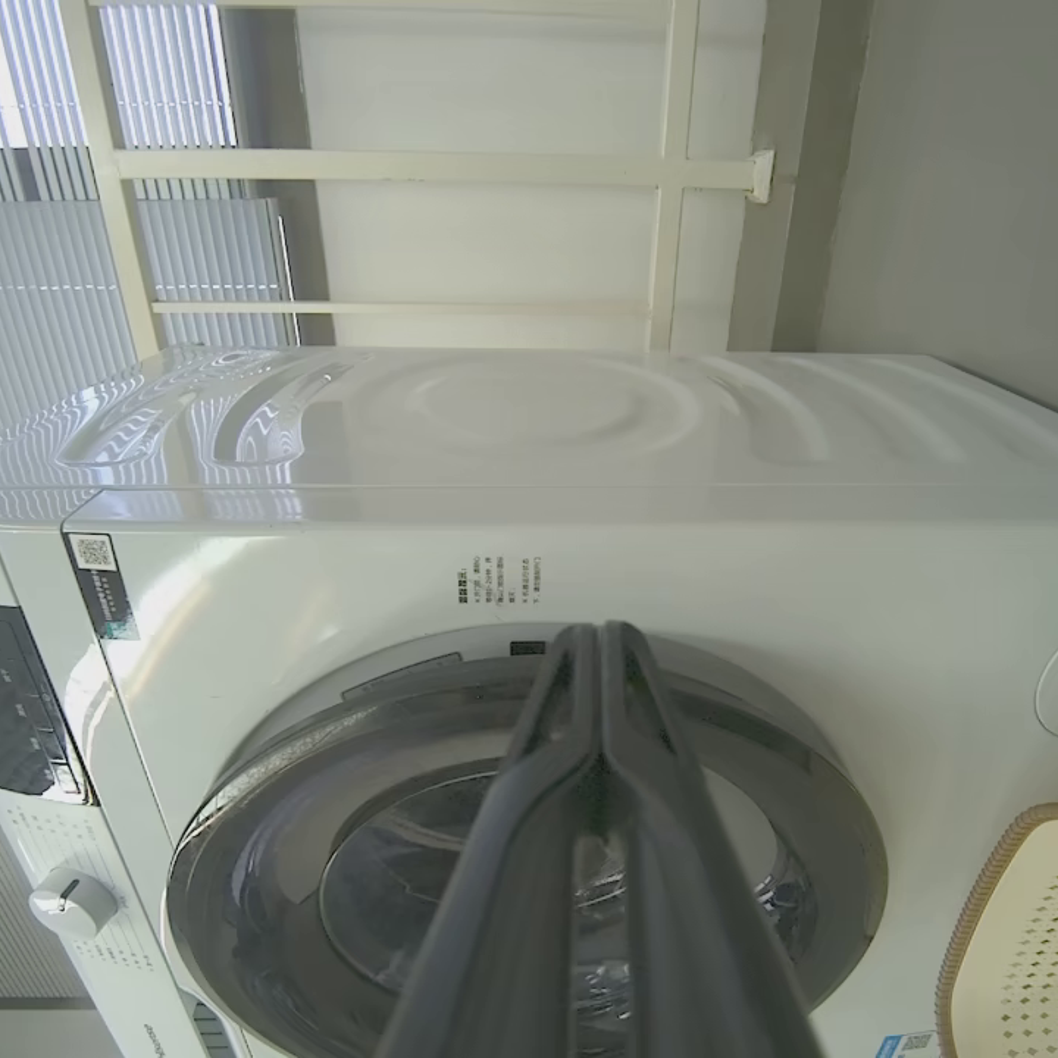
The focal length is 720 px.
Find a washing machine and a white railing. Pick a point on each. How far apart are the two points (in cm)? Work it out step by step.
Washing machine: at (241, 578), depth ≈ 34.6 cm
White railing: at (666, 171), depth ≈ 99.8 cm
Gap across the image ≈ 59.4 cm
Depth gap = 99.8 - 34.6 = 65.2 cm
Straight-line distance = sqrt(gap across the image^2 + depth gap^2) = sqrt(59.4^2 + 65.2^2) = 88.2 cm
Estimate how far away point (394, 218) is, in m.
1.041
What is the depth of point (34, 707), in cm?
38.1
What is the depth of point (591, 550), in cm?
35.3
